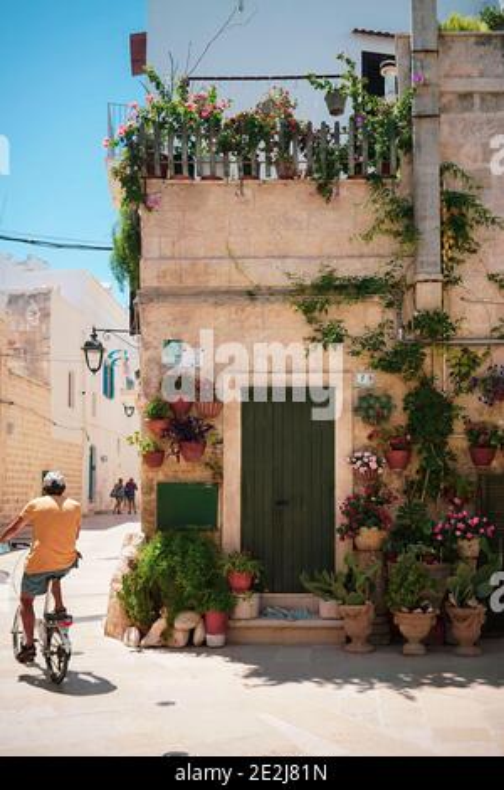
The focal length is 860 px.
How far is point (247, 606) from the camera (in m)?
8.844
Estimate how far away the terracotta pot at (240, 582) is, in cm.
883.6
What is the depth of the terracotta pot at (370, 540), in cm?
896.1
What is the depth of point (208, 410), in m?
9.188
